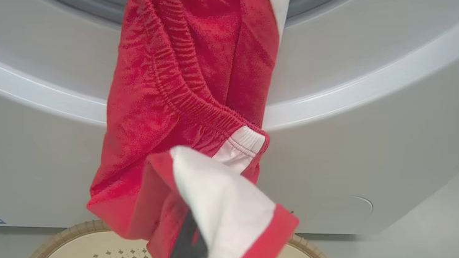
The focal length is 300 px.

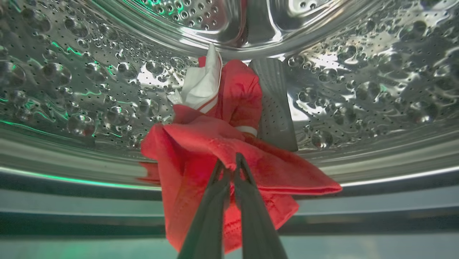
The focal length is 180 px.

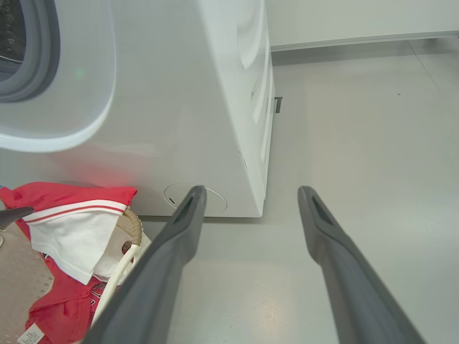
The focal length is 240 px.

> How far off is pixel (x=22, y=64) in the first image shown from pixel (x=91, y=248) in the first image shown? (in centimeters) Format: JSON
{"answer_cm": 17.4}
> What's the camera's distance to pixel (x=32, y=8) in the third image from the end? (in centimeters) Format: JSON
{"answer_cm": 18.3}
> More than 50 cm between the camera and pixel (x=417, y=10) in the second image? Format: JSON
{"answer": false}
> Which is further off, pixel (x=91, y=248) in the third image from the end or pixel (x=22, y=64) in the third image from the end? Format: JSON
{"answer": "pixel (x=91, y=248) in the third image from the end"}
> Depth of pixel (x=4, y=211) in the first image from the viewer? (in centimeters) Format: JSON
{"answer_cm": 32.5}
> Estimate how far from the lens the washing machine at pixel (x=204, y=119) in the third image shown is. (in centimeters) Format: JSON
{"answer_cm": 25.6}
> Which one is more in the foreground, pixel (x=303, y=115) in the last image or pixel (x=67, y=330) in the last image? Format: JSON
{"answer": "pixel (x=67, y=330) in the last image"}
